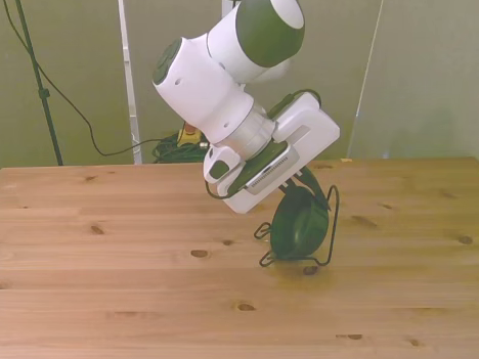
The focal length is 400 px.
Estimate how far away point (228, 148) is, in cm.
56.1
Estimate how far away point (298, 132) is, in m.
0.568
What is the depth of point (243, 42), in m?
0.520
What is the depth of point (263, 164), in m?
0.597
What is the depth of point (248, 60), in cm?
53.7
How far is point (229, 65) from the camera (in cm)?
55.5
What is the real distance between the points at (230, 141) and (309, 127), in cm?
11.3
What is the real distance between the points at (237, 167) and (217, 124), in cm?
7.9
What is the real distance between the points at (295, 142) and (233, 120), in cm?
10.2
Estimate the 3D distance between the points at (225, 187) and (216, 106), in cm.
13.7
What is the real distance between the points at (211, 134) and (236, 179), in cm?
9.1
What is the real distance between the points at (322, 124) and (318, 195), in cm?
12.1
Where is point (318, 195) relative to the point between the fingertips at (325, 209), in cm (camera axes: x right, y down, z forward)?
-2.0, -2.1, -2.4
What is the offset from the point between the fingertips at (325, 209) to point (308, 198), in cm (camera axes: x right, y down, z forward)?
-3.4, -1.7, -2.0
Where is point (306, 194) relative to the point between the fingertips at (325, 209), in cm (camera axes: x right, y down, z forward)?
-3.8, -2.3, -2.2
